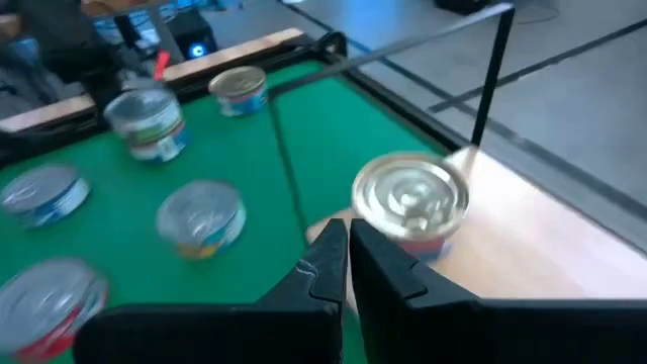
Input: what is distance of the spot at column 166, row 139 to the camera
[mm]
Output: Approximately 437 mm.
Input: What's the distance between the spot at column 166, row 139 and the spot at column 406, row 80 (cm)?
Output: That's roughly 204.8 cm.
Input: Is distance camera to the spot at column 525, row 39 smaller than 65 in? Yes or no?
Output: No.
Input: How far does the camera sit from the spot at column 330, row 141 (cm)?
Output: Close to 44.7 cm.
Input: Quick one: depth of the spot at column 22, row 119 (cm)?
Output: 54.8 cm, roughly.
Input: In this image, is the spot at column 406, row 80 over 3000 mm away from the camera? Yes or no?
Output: No.
